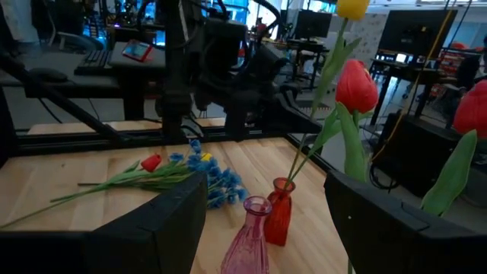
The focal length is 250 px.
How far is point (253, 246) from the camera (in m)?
0.309
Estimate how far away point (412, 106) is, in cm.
279.5
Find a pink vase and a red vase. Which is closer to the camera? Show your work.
Pink vase: pixel (246, 261), depth ~ 31.4 cm
Red vase: pixel (276, 225), depth ~ 40.7 cm
Depths: 31.4 < 40.7
Answer: pink vase
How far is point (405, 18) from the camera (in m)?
2.520
